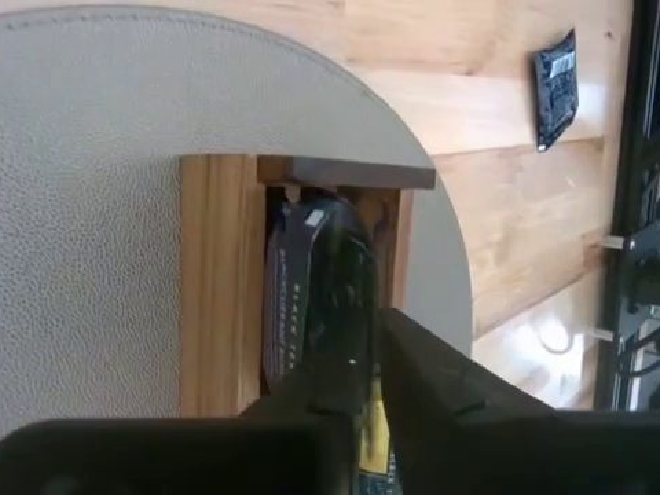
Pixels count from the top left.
### Check whether the distance from the camera to pixel 292,230 is below 3 inches. (yes/no)
no

### Check whether the distance from the camera to pixel 593,248 is below 7.2 inches. (yes/no)
no

### Check whether the distance from the camera to pixel 266,85 is below 20 inches. (yes/no)
yes

### Check whether the distance from the camera to pixel 483,230 is below 5 inches. (yes/no)
no

### Check whether the distance from the camera to pixel 351,219 is below 3 inches. (yes/no)
no

